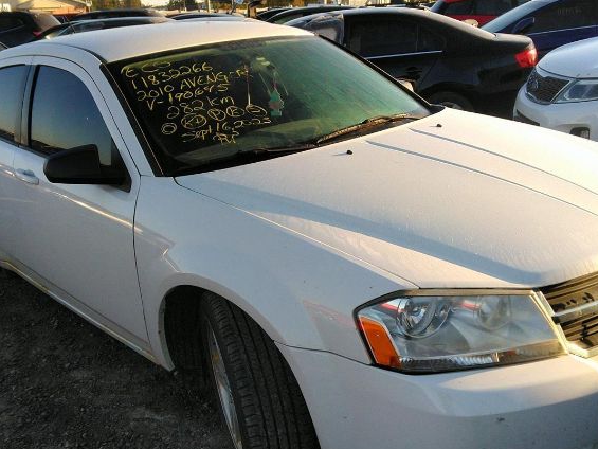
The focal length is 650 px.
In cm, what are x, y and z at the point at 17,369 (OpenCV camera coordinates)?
(-148, 76, 332)

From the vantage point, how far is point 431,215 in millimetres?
2091

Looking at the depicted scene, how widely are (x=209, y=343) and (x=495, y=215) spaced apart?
1.15 meters

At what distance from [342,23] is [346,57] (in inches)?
148

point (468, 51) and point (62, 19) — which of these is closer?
point (468, 51)

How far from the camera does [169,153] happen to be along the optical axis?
2545 millimetres

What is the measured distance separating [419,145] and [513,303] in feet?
3.57

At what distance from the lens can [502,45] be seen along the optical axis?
21.8 feet

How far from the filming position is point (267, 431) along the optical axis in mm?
2102

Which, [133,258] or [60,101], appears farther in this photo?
[60,101]

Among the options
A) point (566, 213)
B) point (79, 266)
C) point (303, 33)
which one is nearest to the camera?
point (566, 213)

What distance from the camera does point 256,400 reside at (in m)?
2.08

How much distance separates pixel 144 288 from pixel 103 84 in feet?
3.01

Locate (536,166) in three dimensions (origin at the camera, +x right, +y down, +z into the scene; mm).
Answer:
(905, -219, 2516)

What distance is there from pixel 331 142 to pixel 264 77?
0.52 m

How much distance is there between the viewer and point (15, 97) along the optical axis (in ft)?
11.2

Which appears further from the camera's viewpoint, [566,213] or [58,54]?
[58,54]

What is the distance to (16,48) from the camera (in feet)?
12.1

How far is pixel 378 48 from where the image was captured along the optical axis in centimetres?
709

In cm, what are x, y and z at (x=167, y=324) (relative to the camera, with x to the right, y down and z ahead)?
(-51, 39, 250)

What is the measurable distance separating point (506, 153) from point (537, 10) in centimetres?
614

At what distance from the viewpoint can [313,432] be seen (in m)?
2.12

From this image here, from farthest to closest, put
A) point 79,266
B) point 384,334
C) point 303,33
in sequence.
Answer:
point 303,33 → point 79,266 → point 384,334
